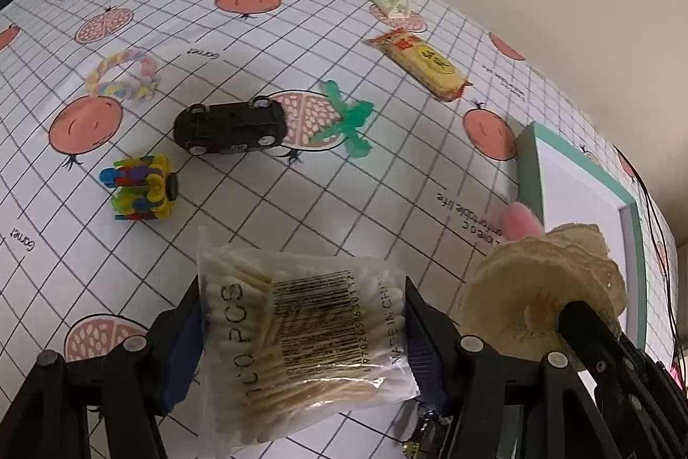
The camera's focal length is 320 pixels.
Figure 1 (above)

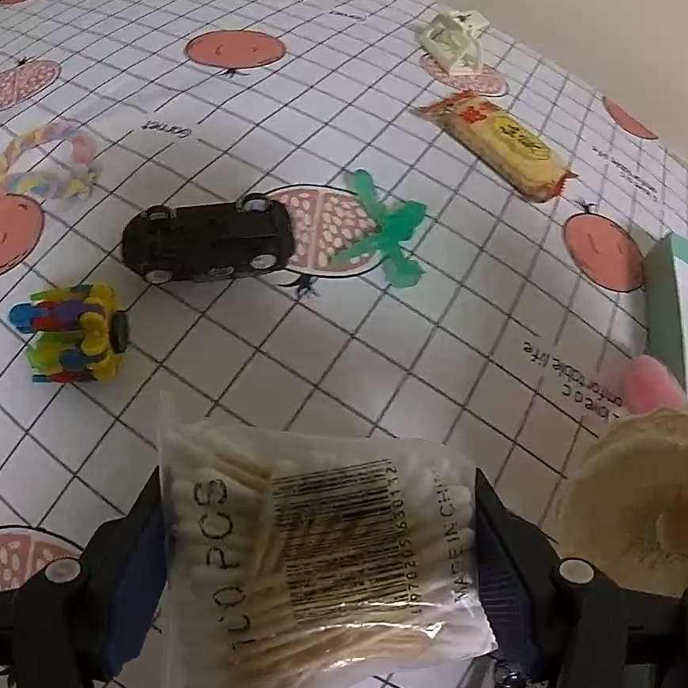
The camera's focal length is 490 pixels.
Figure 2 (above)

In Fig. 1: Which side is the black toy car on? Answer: Left
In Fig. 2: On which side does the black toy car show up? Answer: Left
